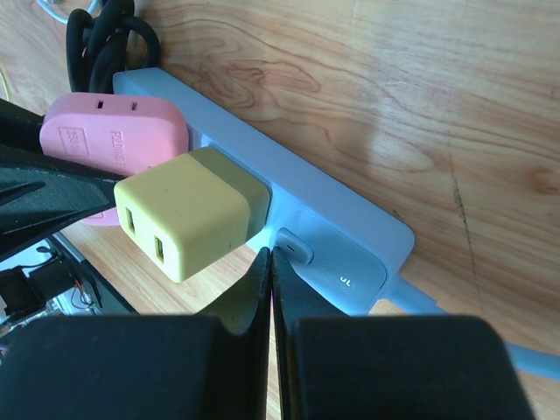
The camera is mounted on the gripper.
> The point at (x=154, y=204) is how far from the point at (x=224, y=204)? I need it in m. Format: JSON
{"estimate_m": 0.024}
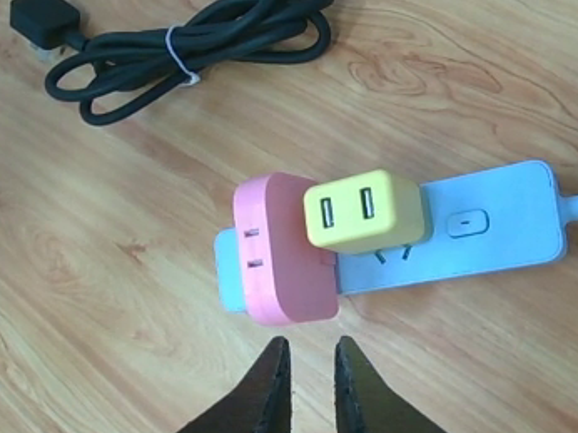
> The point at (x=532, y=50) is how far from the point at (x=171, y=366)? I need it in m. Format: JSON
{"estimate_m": 0.262}
